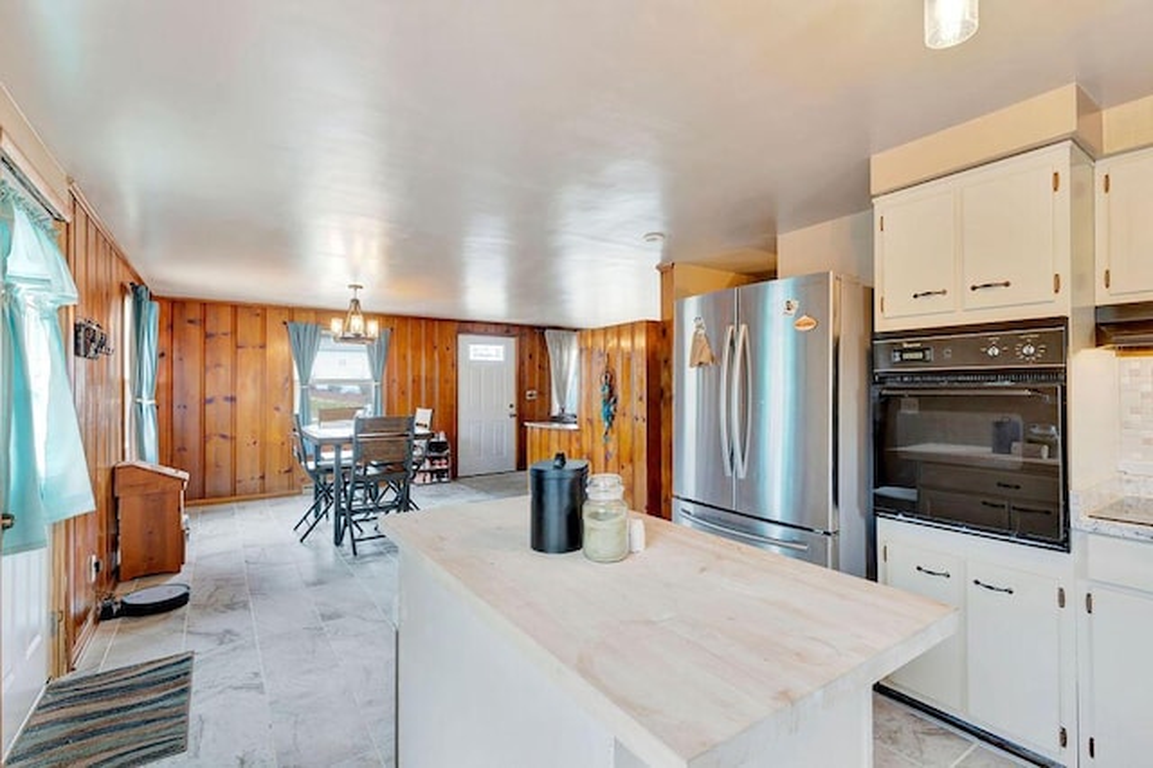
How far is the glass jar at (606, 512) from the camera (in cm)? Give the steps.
Edges: (606, 473), (606, 563)
Actual size ≈ 21.5 cm
Size in the image = 563 - 473 = 90 px
Focal length ≈ 550 px
Depth = focal length × actual size / size in the image = 550 × 21.5 / 90 = 131.4 cm
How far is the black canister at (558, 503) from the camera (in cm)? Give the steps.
Edges: (559, 452), (558, 554)
Actual size ≈ 25.3 cm
Size in the image = √((559 - 558)² + (554 - 452)²) = 102 px
Depth = focal length × actual size / size in the image = 550 × 25.3 / 102 = 136.4 cm
